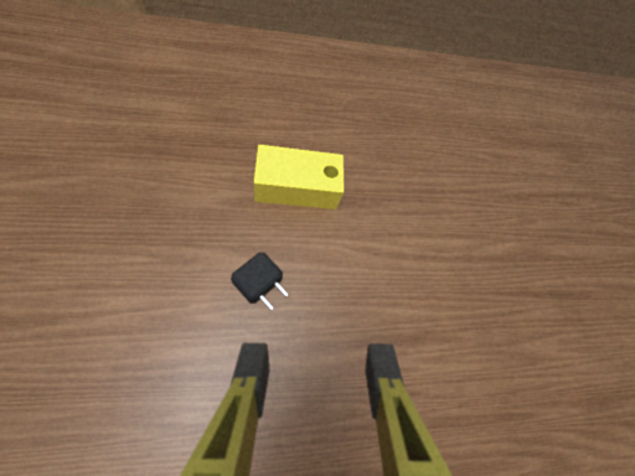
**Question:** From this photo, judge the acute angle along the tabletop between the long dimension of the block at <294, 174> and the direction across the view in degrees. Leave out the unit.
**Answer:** 1

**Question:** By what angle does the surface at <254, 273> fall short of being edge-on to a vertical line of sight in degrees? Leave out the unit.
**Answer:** 90

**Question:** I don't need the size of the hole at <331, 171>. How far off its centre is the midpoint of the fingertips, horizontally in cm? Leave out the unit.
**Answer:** 20.4

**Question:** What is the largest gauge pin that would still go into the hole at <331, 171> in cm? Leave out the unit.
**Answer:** 1.8

